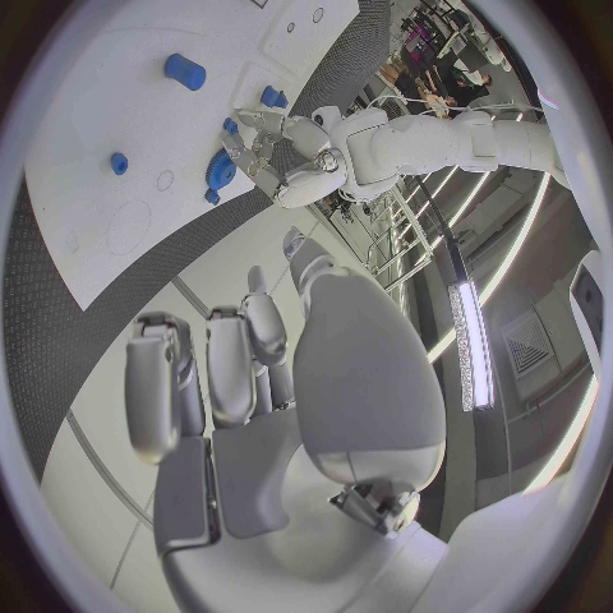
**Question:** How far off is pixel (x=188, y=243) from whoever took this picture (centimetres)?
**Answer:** 28.8 centimetres or so.

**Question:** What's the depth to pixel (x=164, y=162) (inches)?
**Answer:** The depth is 5.0 inches.

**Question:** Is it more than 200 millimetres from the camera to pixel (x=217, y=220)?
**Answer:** yes

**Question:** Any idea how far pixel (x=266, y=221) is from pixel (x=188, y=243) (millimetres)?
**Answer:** Just about 1149 millimetres.

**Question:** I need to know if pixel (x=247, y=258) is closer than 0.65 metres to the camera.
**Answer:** no

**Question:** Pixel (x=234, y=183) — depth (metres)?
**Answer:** Looks like 0.295 metres.

